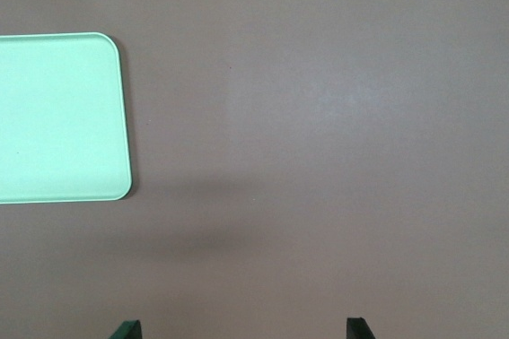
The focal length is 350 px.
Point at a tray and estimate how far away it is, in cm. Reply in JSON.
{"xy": [53, 138], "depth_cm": 57.1}
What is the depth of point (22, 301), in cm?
62.7
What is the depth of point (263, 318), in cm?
62.3
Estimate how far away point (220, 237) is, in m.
0.598
